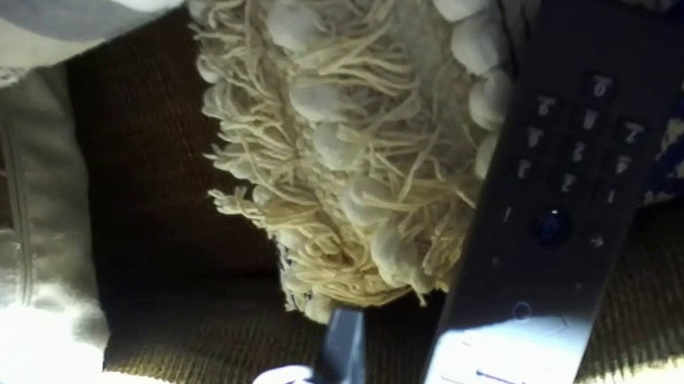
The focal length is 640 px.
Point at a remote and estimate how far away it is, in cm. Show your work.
Location: (608, 54)
Edges: (475, 211), (615, 258)
Span in pixels = sqrt((615 - 475)^2 + (258 - 211)^2) = 148 px
Real span ≈ 4.2 cm
Distance from the camera = focal length * real span / span in pixels = 640 * 4.2 / 148 = 18.2 cm
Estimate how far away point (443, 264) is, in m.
0.232
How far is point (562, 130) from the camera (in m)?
0.182
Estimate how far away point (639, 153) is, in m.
0.180
